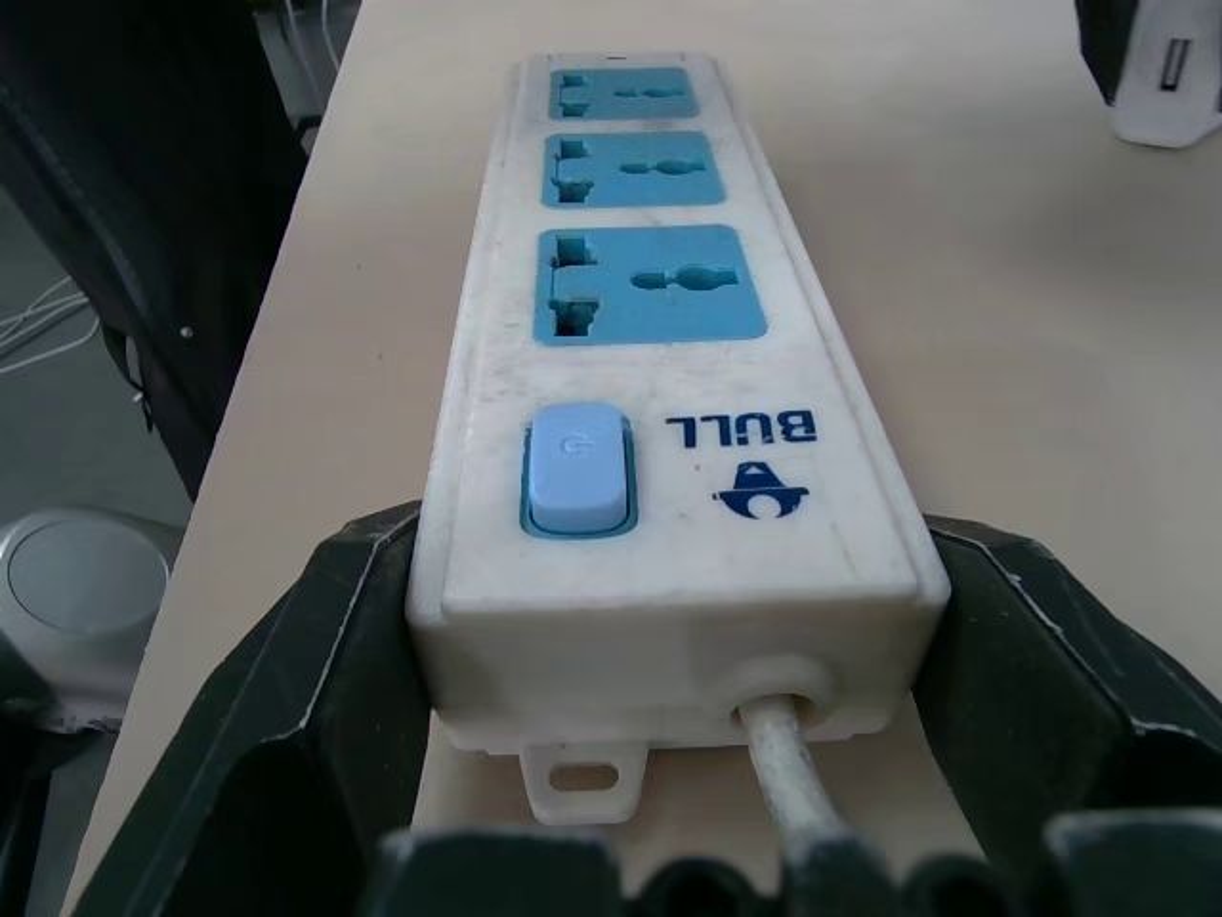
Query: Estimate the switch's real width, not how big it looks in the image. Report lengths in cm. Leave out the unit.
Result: 1.2
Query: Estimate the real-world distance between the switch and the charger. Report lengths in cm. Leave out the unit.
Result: 20.9
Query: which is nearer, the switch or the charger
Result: switch
